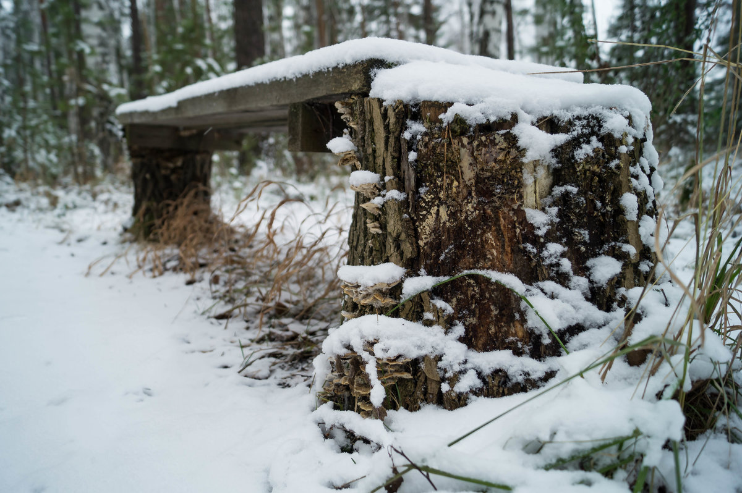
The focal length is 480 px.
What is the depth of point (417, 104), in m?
0.87
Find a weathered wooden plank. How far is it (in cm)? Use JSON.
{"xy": [261, 97], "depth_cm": 129.8}
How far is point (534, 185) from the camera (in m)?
0.83
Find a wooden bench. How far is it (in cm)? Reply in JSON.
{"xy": [441, 196], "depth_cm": 86.2}
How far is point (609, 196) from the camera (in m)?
0.84
